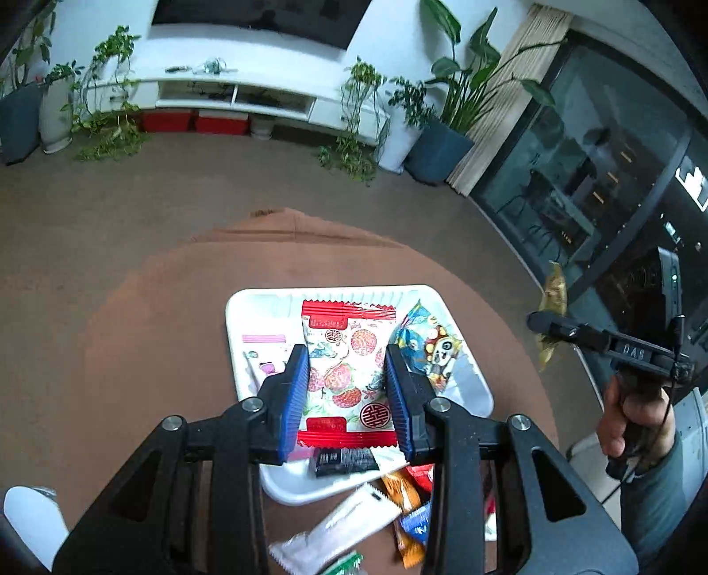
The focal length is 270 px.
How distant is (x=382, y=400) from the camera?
0.118 metres

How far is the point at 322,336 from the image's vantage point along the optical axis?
0.130m

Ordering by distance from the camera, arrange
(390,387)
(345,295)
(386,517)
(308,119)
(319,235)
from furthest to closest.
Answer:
(308,119) → (319,235) → (345,295) → (386,517) → (390,387)

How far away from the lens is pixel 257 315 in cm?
27.6

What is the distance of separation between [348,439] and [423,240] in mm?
1507

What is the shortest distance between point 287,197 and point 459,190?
5.772 ft

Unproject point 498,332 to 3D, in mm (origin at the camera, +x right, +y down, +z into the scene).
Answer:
(288, 89, 453)

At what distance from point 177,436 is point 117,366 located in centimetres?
23.1

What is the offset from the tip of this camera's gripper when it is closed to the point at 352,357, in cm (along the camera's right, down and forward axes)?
(0.4, -0.1, -0.5)

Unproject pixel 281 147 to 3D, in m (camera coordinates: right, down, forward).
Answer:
(-0.405, -0.876, 1.548)

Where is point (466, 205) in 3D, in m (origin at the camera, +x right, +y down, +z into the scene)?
(1.094, -0.721, 2.222)

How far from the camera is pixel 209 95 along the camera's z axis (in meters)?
1.225

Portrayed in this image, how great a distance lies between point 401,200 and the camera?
1705 mm

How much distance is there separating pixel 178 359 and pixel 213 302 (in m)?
0.081

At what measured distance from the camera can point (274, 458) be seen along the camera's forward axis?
0.219ft

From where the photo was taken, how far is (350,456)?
0.703ft

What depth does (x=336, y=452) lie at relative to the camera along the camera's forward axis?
0.213 m

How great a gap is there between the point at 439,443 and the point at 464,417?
0.011m

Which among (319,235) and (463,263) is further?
(463,263)

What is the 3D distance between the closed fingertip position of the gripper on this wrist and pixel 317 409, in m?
0.029

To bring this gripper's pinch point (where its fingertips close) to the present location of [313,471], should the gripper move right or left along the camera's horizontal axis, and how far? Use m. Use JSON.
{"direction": "left", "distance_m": 0.028}

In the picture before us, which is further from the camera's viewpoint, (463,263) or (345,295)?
(463,263)

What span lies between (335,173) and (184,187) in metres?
0.901

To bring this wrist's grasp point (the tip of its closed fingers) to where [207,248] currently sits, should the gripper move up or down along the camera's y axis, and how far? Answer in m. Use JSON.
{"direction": "up", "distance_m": 0.084}

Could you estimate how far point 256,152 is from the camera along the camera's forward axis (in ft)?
4.649

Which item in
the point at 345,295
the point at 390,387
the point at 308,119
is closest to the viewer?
the point at 390,387
